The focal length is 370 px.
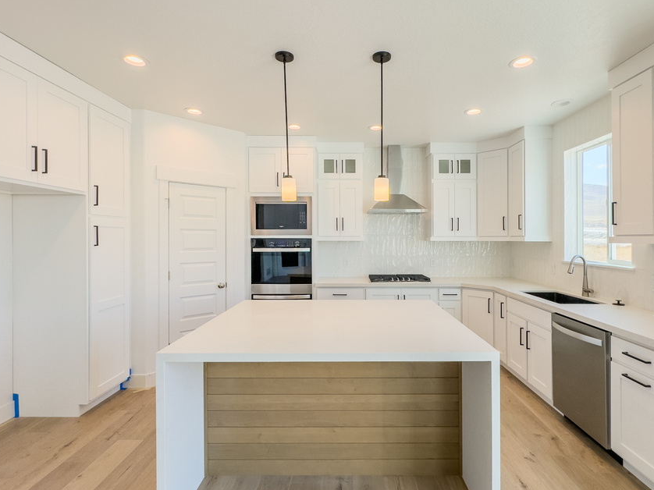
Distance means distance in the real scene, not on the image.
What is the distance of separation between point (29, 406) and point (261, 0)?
324cm

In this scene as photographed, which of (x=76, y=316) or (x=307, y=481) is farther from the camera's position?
(x=76, y=316)

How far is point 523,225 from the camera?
12.6 feet

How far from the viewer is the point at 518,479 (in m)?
2.06

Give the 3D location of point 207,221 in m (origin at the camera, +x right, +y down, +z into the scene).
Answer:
(-1.21, -0.24, 3.70)

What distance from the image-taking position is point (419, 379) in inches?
82.3

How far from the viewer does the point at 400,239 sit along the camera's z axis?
15.6 ft

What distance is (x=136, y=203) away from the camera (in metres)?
3.28

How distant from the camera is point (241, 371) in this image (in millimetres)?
2065

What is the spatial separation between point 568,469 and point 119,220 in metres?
3.64

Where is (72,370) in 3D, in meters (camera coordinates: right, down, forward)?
(-1.94, 0.96, 2.73)

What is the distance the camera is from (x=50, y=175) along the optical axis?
2444mm

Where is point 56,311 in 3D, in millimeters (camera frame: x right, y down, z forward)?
(-2054, 508, 2720)

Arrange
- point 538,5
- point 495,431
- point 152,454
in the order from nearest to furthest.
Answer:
1. point 495,431
2. point 538,5
3. point 152,454

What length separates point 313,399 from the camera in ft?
6.84

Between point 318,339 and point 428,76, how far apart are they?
203 centimetres

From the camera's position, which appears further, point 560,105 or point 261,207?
point 261,207

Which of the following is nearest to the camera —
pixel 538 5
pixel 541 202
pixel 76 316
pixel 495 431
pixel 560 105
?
pixel 495 431

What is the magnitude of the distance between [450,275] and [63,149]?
4.22 meters

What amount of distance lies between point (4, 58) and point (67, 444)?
7.95 feet

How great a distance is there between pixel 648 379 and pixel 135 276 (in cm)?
363

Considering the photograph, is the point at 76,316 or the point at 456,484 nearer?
the point at 456,484

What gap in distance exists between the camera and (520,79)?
9.06ft
